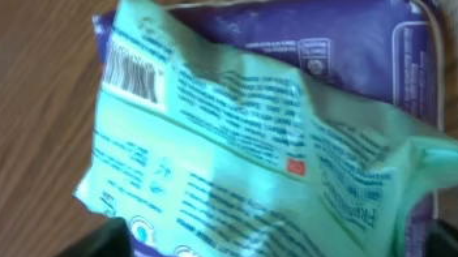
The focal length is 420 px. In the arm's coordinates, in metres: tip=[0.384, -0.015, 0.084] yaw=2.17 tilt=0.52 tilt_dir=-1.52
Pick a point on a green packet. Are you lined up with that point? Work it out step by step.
Green packet: at (269, 171)
Spot straight below the gripper: (313, 201)
Offset right in the image ≈ -0.014 m
Offset up in the image ≈ 0.007 m
Image right, in the arm's axes = (cos(yaw), sin(yaw)) = (cos(2.17), sin(2.17)) = (-0.564, 0.826)
Image up, in the arm's axes = (-sin(yaw), cos(yaw)) = (-0.826, -0.564)
Move = offset right · image right + offset up · image up = -0.014 · (-0.564, 0.826) + 0.007 · (-0.826, -0.564) = (0.002, -0.016) m
Target = tip + move = (0.384, -0.015) + (0.002, -0.016) = (0.386, -0.031) m
Distance to move = √(0.002² + (-0.016)²) = 0.016 m
Lined up (within 0.02 m)? 0.016 < 0.02, so yes
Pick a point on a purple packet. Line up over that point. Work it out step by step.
Purple packet: at (355, 34)
Spot straight below the gripper: (313, 201)
Offset right in the image ≈ 0.001 m
Offset up in the image ≈ 0.044 m
Image right, in the arm's axes = (cos(yaw), sin(yaw)) = (cos(2.17), sin(2.17)) = (-0.564, 0.826)
Image up, in the arm's axes = (-sin(yaw), cos(yaw)) = (-0.826, -0.564)
Move = offset right · image right + offset up · image up = 0.001 · (-0.564, 0.826) + 0.044 · (-0.826, -0.564) = (-0.037, -0.024) m
Target = tip + move = (0.384, -0.015) + (-0.037, -0.024) = (0.347, -0.039) m
Distance to move = √((-0.037)² + (-0.024)²) = 0.044 m
Lined up to begin with (within 0.02 m)? 0.044 ≥ 0.02, so no
